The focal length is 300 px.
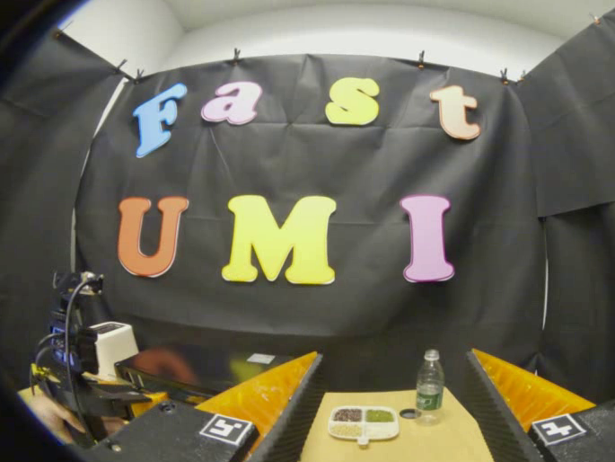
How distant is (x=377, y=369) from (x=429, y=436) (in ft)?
1.172

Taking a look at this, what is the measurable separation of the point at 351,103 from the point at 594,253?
1.017 meters

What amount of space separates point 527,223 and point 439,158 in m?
0.411

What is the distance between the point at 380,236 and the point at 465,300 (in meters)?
0.362

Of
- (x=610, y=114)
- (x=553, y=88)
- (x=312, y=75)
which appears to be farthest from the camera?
(x=312, y=75)

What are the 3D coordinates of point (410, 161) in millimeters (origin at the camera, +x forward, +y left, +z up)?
(907, -338, 273)

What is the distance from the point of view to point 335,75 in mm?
1038

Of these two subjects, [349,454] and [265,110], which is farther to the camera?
[265,110]

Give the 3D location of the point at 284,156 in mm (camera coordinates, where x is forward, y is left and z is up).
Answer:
(976, 92, 288)

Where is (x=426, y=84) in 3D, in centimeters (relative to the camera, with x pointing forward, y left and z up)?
(99.5, -45.0, 71.3)

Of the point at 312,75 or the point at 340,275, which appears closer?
the point at 340,275

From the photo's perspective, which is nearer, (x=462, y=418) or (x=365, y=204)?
(x=462, y=418)

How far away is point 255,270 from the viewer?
899mm

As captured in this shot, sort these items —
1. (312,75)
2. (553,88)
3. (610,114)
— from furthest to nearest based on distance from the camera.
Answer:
(312,75) → (553,88) → (610,114)

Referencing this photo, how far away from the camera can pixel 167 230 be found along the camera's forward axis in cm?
93.3

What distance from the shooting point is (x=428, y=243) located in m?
0.834

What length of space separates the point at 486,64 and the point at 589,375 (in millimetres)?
1574

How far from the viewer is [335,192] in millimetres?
931

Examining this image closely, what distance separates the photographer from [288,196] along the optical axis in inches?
37.13

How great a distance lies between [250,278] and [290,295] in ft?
0.461

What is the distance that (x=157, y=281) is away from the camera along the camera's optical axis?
90.4 cm

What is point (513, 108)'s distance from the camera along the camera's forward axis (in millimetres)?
889

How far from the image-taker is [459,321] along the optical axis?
2.531 ft
